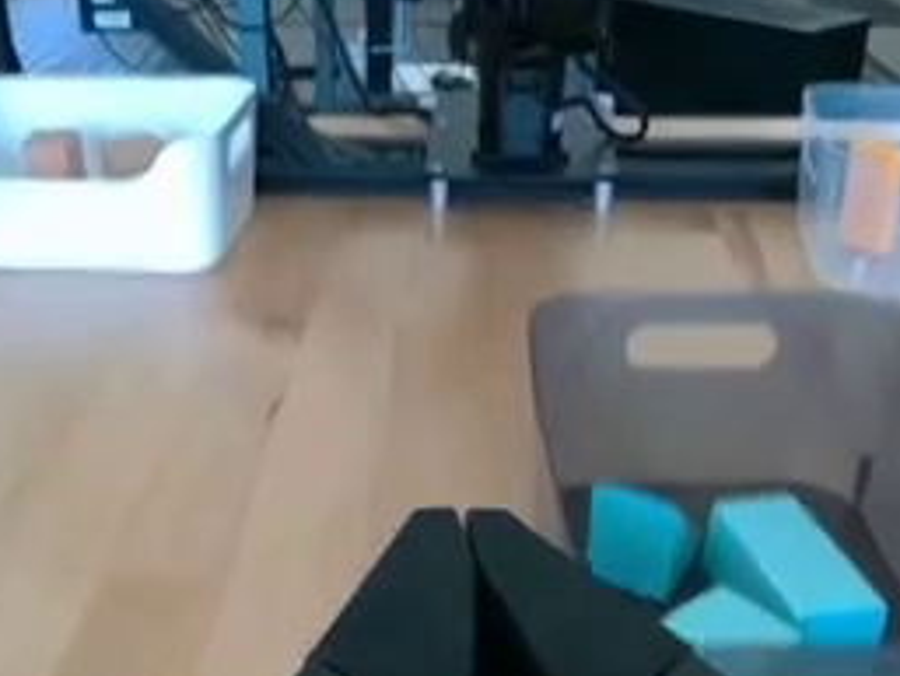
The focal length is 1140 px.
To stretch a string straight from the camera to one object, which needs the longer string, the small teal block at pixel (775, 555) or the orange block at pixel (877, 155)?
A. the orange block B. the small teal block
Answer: A. the orange block
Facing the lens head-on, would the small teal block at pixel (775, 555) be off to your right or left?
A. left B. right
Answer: A. left
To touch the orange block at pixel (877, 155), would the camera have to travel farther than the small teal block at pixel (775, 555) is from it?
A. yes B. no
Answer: A. yes
